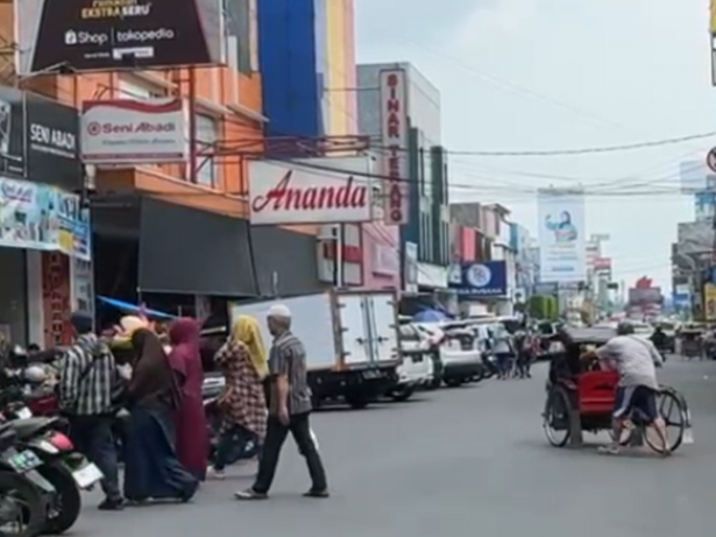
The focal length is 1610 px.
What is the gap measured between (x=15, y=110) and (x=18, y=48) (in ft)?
7.16

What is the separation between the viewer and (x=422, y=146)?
73.7 m

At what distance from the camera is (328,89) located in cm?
5228

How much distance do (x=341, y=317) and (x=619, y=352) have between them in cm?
1243

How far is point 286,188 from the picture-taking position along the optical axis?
3930 centimetres

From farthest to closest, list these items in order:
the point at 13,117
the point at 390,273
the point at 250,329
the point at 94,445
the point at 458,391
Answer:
the point at 390,273 > the point at 458,391 > the point at 13,117 > the point at 250,329 > the point at 94,445

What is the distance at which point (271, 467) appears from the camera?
14.7m

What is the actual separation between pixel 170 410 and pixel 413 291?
52.7m

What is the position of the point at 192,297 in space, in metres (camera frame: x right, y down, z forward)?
(-3.79, 0.67, 37.10)

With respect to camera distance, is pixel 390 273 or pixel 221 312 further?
pixel 390 273

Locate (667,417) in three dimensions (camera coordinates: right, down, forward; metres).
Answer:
(3.83, 1.84, 19.65)

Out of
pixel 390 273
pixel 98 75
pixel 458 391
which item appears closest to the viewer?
pixel 98 75

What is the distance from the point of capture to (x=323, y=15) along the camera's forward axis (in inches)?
2045

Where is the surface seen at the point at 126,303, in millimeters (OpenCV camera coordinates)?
(-4352, 661, 30458)

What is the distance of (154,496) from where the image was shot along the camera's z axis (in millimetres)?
14753

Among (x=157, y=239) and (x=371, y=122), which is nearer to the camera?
(x=157, y=239)

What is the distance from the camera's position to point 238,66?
43893 mm

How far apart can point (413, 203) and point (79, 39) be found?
146 ft

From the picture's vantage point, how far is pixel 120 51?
27.8 metres

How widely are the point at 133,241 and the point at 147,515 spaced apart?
692 inches

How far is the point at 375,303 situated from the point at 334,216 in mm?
7470

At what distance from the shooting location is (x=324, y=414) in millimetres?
30387

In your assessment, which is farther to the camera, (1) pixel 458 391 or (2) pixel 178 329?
(1) pixel 458 391
